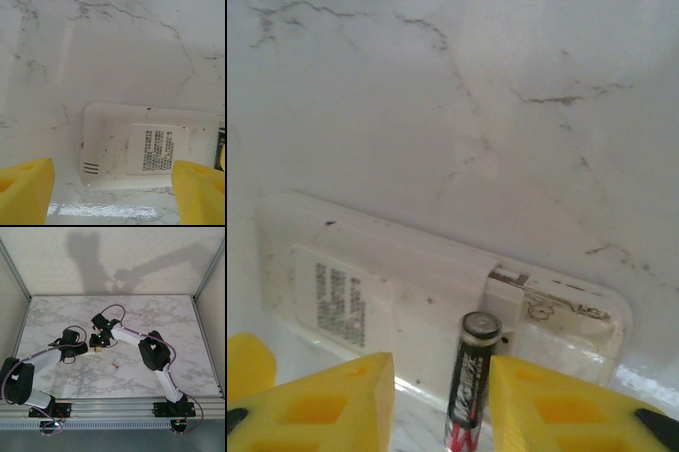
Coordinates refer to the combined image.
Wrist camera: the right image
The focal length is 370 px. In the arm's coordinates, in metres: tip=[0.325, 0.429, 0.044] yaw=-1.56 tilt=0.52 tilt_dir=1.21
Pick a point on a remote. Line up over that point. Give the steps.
Remote: at (401, 283)
Going straight down, the gripper lands at: (448, 365)
Error right in the image ≈ -0.019 m
Error up in the image ≈ 0.016 m
Image right, in the arm's axes = (cos(yaw), sin(yaw)) = (cos(-1.56), sin(-1.56)) = (0.011, -1.000)
Image up, in the arm's axes = (-sin(yaw), cos(yaw)) = (1.000, 0.011)
Move = error right × image right + error up × image up = -0.019 × (0.011, -1.000) + 0.016 × (1.000, 0.011) = (0.016, 0.019) m
Goal = tip + move = (0.325, 0.429) + (0.016, 0.019) = (0.341, 0.448) m
Length of the move = √(0.016² + 0.019²) = 0.025 m
Lined up already (within 0.02 m)? 0.025 ≥ 0.02, so no
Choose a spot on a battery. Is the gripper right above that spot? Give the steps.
Battery: at (470, 377)
Going straight down, the gripper lands at: (448, 365)
Error right in the image ≈ 0.007 m
Error up in the image ≈ -0.001 m
Image right, in the arm's axes = (cos(yaw), sin(yaw)) = (cos(-1.56), sin(-1.56)) = (0.011, -1.000)
Image up, in the arm's axes = (-sin(yaw), cos(yaw)) = (1.000, 0.011)
Move = error right × image right + error up × image up = 0.007 × (0.011, -1.000) + (-0.001) × (1.000, 0.011) = (-0.001, -0.007) m
Goal = tip + move = (0.325, 0.429) + (-0.001, -0.007) = (0.324, 0.422) m
Length of the move = √((-0.001)² + (-0.007)²) = 0.007 m
Lined up (within 0.02 m)? 0.007 < 0.02, so yes
